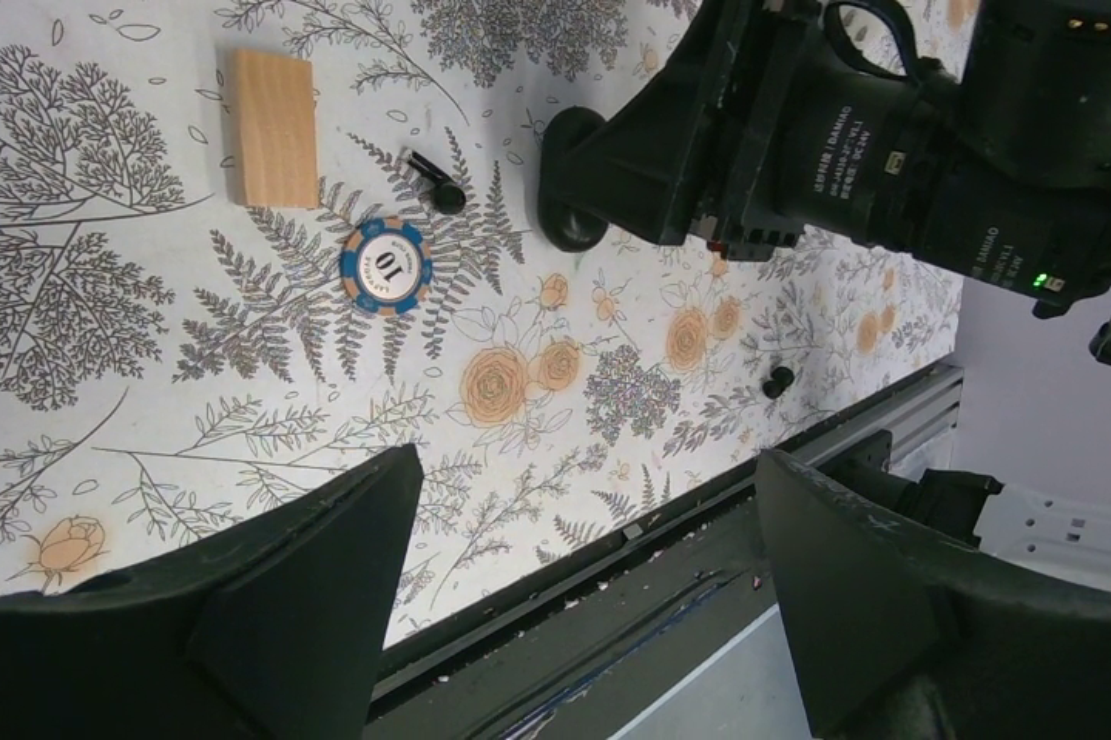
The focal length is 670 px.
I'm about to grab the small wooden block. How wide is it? 24 mm
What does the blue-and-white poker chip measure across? 38 mm
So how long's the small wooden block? 49 mm
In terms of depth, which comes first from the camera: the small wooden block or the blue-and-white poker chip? the small wooden block
